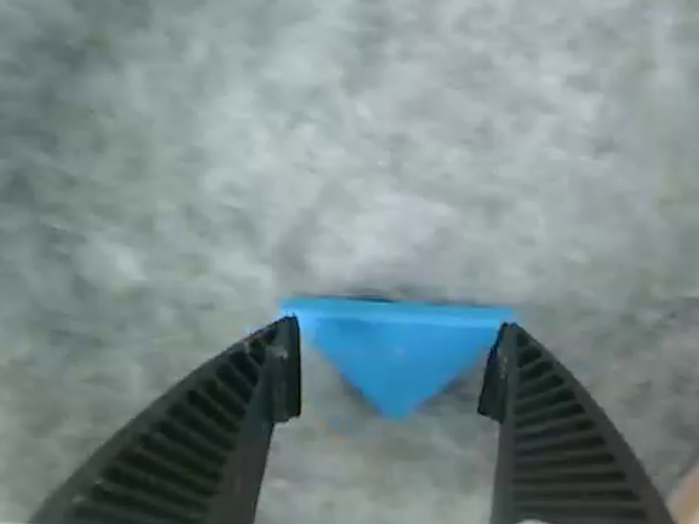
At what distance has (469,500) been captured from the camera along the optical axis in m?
0.15

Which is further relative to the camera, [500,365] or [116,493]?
[500,365]

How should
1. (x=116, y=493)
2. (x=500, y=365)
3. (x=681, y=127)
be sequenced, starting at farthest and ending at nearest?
(x=681, y=127) → (x=500, y=365) → (x=116, y=493)

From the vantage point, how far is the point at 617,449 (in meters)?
0.09

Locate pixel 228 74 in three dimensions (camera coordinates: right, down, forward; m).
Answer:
(-0.025, -0.039, 0.134)

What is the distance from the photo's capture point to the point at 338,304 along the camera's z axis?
13.4cm

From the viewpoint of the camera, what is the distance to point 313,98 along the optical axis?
13.4 centimetres

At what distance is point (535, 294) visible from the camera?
13.9 cm

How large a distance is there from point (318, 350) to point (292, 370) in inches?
0.88

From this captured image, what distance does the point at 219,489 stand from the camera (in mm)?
87

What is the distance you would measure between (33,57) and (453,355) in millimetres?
107

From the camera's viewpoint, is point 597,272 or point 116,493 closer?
point 116,493

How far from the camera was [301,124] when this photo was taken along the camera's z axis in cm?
13.5

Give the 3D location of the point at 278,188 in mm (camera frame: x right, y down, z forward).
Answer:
(-15, -16, 137)

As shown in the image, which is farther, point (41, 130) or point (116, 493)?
point (41, 130)

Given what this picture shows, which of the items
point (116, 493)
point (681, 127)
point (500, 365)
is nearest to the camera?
point (116, 493)

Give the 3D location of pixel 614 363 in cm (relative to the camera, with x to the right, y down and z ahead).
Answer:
(5.8, 2.2, 14.1)

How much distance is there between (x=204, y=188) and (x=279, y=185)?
16mm

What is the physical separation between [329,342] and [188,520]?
0.180ft

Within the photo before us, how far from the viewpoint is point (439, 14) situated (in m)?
0.13

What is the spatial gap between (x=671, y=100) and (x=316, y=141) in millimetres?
75

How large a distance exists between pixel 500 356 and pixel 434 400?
0.03 metres

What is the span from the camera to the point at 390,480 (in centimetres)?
14.5
